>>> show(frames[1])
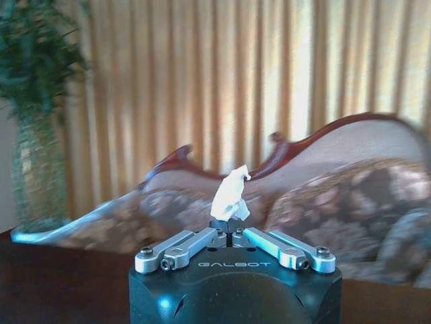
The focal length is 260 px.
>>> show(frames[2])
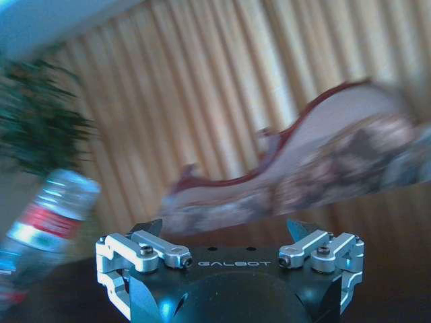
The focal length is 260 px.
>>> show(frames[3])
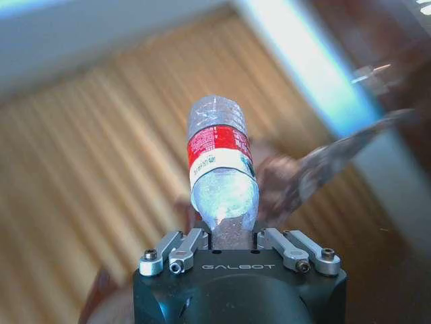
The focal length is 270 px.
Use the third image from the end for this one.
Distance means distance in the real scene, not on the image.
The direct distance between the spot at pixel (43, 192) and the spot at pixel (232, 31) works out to 1.82 m.
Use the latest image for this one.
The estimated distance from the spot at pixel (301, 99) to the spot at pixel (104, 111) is 1.51 m.
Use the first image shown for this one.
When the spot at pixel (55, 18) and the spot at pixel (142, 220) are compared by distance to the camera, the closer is the spot at pixel (142, 220).
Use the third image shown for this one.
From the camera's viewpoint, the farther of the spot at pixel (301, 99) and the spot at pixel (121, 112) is the spot at pixel (301, 99).
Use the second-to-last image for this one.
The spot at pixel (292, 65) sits 2.09 m from the camera.
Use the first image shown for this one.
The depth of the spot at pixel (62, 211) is 1.89 m.
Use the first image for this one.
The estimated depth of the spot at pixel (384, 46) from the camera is 1.84 m.
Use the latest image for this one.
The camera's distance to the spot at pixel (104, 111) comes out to 1.70 m.
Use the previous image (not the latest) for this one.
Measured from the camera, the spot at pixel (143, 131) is 2.51 m away.
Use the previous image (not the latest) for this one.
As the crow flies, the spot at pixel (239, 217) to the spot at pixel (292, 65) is 1.33 m.
